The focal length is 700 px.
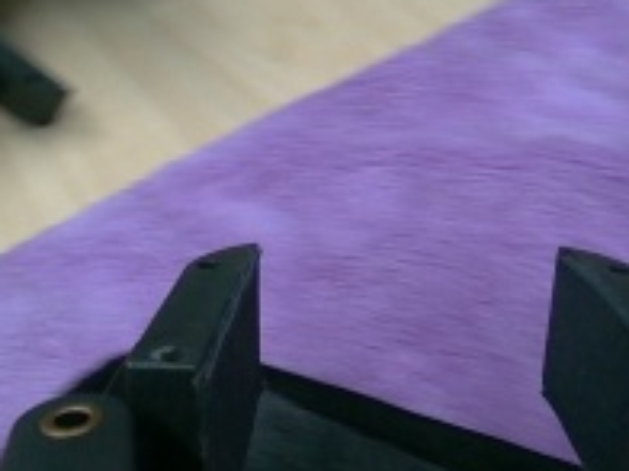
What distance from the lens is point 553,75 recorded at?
0.680 feet

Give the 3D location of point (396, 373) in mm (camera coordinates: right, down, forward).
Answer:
(18, 31, 155)

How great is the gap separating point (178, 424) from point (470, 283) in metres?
0.11

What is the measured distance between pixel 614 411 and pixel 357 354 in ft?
0.27

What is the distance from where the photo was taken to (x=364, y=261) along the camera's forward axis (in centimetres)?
17.5

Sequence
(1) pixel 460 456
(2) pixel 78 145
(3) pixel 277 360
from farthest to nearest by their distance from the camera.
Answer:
(2) pixel 78 145 → (3) pixel 277 360 → (1) pixel 460 456

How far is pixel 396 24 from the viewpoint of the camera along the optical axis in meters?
0.25

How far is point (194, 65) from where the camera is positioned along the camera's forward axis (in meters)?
0.25

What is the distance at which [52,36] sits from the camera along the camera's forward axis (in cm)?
27.6

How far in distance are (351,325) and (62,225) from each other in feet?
0.28

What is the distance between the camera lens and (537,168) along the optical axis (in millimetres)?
186

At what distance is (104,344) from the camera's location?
0.544 feet

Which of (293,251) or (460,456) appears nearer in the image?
(460,456)

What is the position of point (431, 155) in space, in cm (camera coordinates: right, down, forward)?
(3.3, -2.2, 19.3)

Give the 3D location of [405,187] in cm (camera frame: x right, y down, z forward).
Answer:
(2.5, -1.3, 18.7)

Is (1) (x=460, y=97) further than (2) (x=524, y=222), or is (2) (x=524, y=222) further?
(1) (x=460, y=97)

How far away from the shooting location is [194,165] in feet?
0.65

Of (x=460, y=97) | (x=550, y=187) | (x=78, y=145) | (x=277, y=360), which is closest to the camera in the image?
(x=277, y=360)

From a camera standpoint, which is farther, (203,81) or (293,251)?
(203,81)

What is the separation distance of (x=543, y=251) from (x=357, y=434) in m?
0.07

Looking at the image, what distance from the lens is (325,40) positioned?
0.25 meters

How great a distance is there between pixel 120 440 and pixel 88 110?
7.78 inches

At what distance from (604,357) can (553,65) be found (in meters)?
0.15
